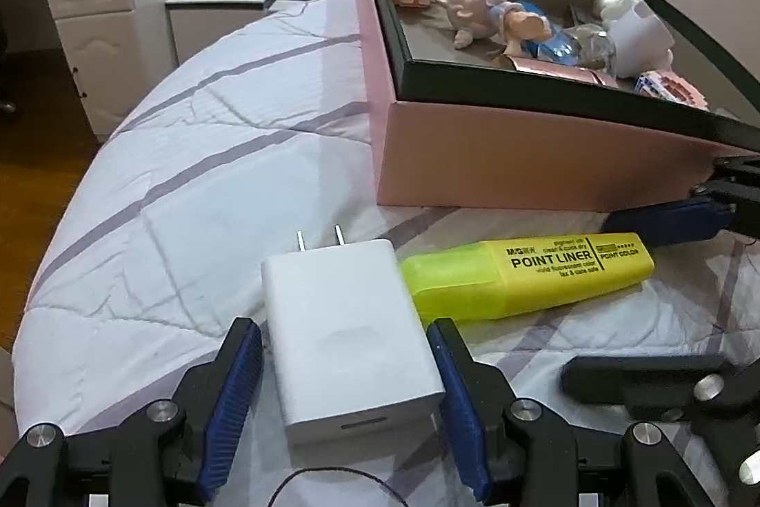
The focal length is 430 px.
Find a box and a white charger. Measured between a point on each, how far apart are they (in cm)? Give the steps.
Box: at (470, 132), depth ≈ 13.0 cm
White charger: at (354, 368), depth ≈ 9.5 cm
Gap across the image ≈ 7.4 cm
Depth gap = 13.0 - 9.5 = 3.5 cm
Straight-line distance = sqrt(gap across the image^2 + depth gap^2) = sqrt(7.4^2 + 3.5^2) = 8.2 cm
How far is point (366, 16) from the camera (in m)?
0.209
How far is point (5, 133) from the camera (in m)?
1.290
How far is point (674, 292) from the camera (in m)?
0.134
